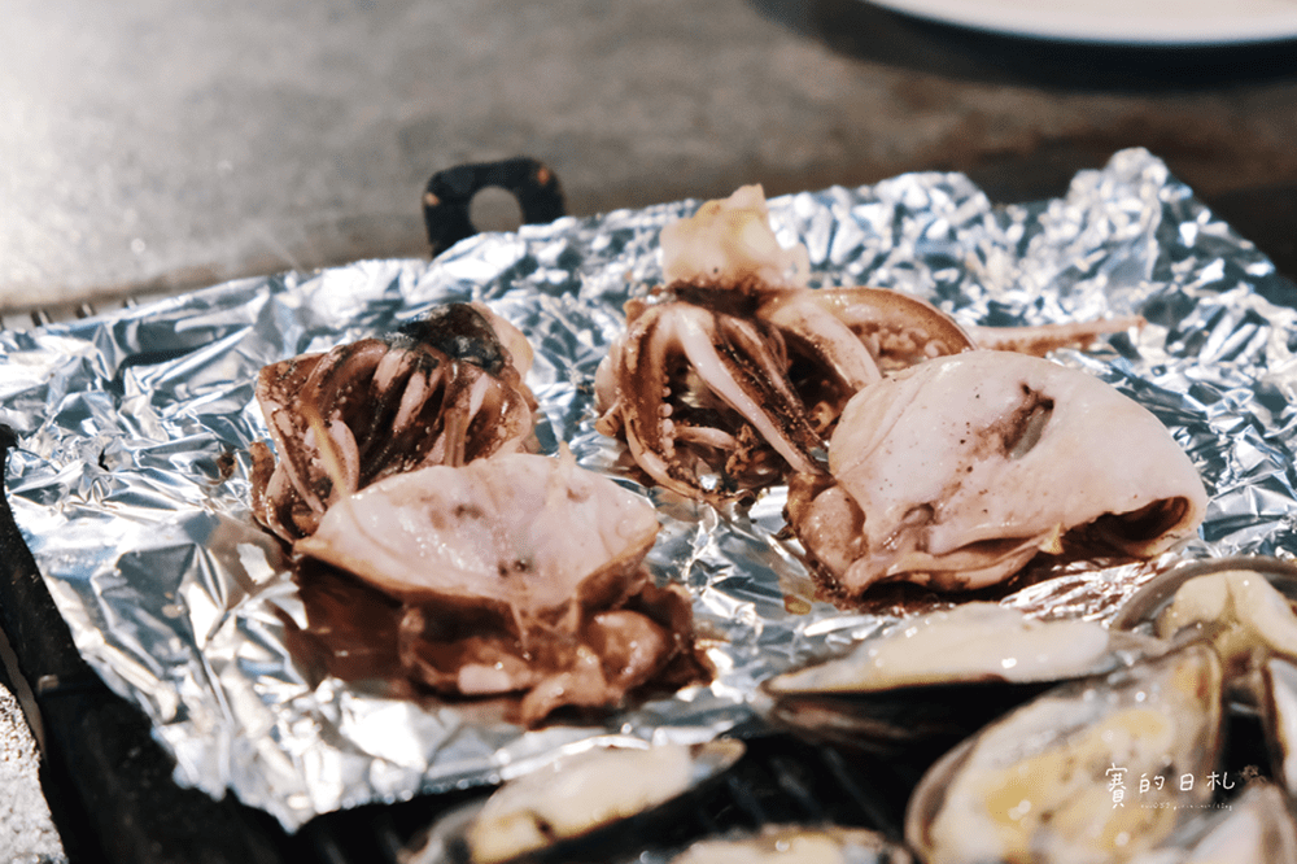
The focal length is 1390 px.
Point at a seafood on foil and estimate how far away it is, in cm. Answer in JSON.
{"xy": [763, 353], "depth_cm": 34.2}
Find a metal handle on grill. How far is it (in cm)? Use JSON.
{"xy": [477, 179], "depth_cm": 43.9}
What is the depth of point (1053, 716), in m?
0.248
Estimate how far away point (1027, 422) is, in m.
0.315
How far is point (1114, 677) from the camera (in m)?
0.253
